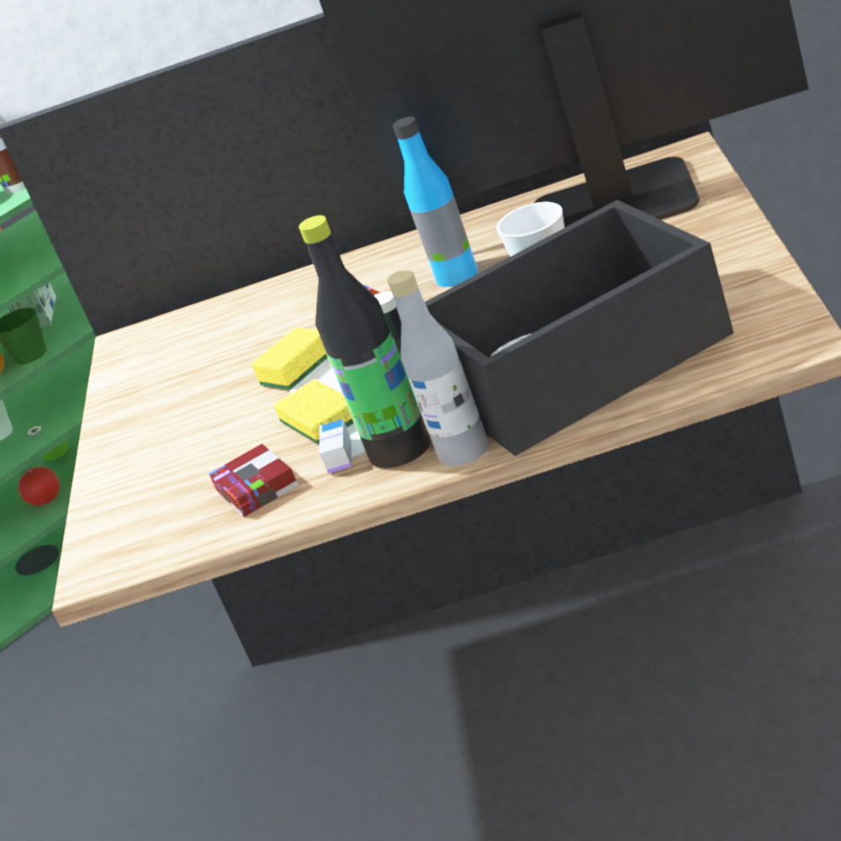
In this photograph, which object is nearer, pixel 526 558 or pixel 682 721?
pixel 682 721

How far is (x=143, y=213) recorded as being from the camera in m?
2.54

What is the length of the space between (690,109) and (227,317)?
70.5 cm

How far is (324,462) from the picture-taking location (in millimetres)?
2028

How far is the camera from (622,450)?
9.206ft

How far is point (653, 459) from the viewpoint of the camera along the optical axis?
2820 millimetres

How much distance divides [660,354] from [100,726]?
139.2cm

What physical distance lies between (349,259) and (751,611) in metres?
0.81

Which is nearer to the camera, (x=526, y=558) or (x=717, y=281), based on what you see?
(x=717, y=281)

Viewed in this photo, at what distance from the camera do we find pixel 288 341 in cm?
227.8

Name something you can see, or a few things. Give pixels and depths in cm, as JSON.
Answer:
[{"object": "sponge", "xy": [313, 409], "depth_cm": 212.2}]

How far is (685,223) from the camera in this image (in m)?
2.29

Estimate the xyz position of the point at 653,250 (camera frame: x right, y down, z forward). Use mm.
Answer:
(274, -201, 2069)

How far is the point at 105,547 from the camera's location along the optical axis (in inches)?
81.12

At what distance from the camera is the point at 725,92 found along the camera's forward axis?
231.5 centimetres

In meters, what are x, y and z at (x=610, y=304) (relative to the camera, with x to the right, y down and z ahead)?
(0.208, -0.128, 1.924)

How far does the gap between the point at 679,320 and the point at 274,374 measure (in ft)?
1.80
